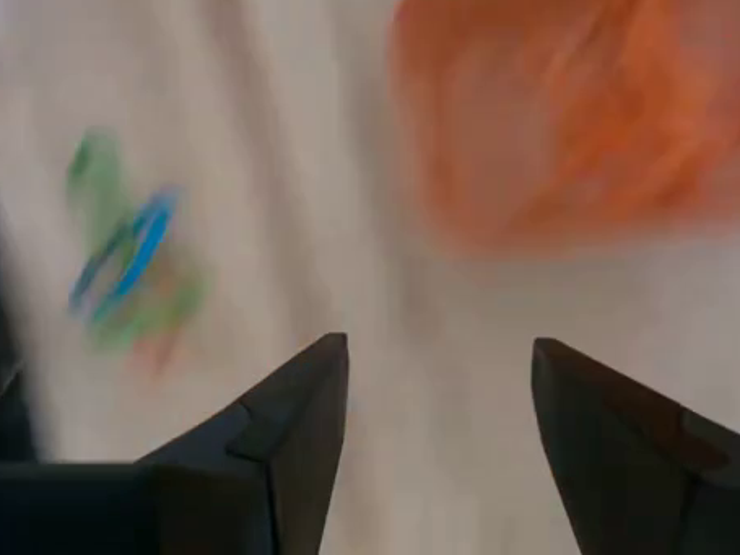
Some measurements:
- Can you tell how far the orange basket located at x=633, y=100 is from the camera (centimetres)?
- The picture puts the orange basket at a depth of 20.4 centimetres.
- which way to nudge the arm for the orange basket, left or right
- To grasp the orange basket, the jaws have to slide right.
